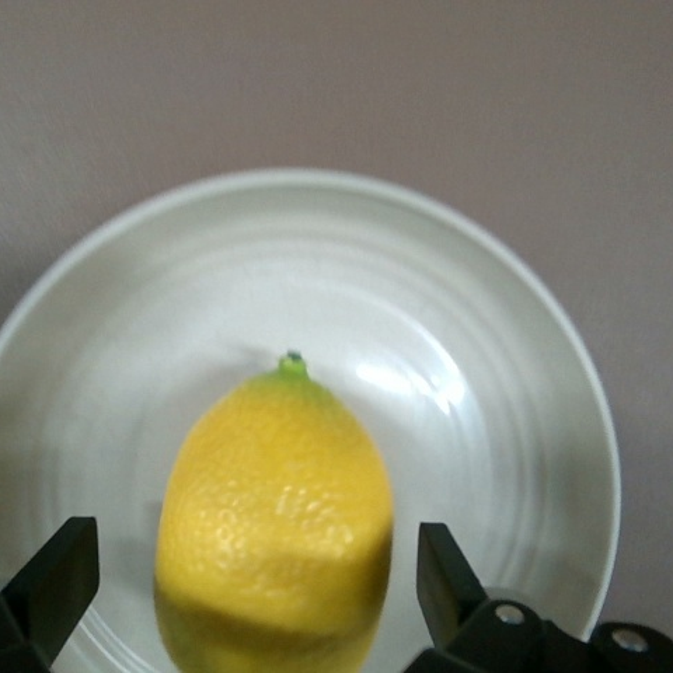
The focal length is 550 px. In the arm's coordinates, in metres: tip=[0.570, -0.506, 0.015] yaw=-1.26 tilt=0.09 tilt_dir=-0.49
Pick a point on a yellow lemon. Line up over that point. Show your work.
Yellow lemon: pixel (276, 520)
Going straight down, the gripper lands at: (259, 548)
Error right in the picture ≈ 0.004 m
Error up in the picture ≈ 0.022 m
Picture right, in the arm's axes = (cos(yaw), sin(yaw)) = (cos(-1.26), sin(-1.26)) = (0.306, -0.952)
Picture up, in the arm's axes = (-sin(yaw), cos(yaw)) = (0.952, 0.306)
Move = error right * picture right + error up * picture up = 0.004 * (0.306, -0.952) + 0.022 * (0.952, 0.306) = (0.022, 0.003) m
New position = tip + move = (0.570, -0.506) + (0.022, 0.003) = (0.592, -0.503) m
Distance to move = sqrt(0.022^2 + 0.003^2) = 0.022 m
Lined up already (within 0.02 m)? 0.022 >= 0.02, so no
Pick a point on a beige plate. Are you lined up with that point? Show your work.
Beige plate: pixel (471, 352)
Going straight down, the gripper lands at: (259, 548)
Error right in the picture ≈ 0.067 m
Error up in the picture ≈ 0.058 m
Picture right, in the arm's axes = (cos(yaw), sin(yaw)) = (cos(-1.26), sin(-1.26)) = (0.306, -0.952)
Picture up, in the arm's axes = (-sin(yaw), cos(yaw)) = (0.952, 0.306)
Move = error right * picture right + error up * picture up = 0.067 * (0.306, -0.952) + 0.058 * (0.952, 0.306) = (0.076, -0.046) m
New position = tip + move = (0.570, -0.506) + (0.076, -0.046) = (0.646, -0.552) m
Distance to move = sqrt(0.076^2 + (-0.046)^2) = 0.089 m
Lined up (within 0.02 m)? 0.089 >= 0.02, so no
